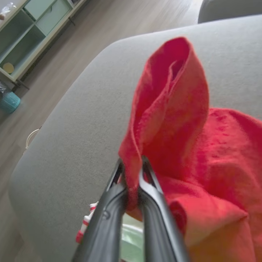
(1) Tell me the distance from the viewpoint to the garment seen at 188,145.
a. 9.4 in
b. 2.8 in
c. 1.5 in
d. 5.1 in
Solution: d.
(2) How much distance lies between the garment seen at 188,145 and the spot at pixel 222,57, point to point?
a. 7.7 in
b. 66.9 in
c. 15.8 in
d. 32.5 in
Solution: a.
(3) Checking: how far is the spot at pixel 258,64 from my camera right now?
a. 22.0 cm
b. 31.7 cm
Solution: a.
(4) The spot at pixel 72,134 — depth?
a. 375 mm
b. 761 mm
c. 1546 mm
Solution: a.
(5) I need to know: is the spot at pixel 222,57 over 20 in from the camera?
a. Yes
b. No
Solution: b.
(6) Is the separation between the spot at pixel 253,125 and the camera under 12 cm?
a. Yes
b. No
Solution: b.
